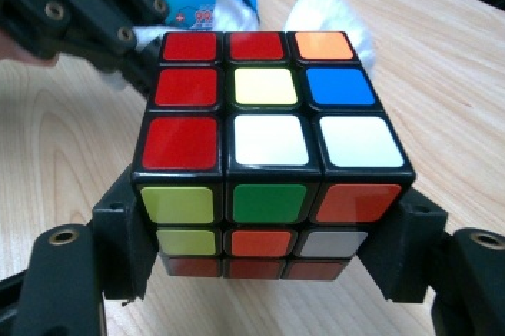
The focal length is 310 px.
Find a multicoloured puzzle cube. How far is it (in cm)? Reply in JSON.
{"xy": [273, 172], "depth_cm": 5.4}
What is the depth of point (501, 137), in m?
0.215
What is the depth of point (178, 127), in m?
0.060
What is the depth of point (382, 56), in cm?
27.8
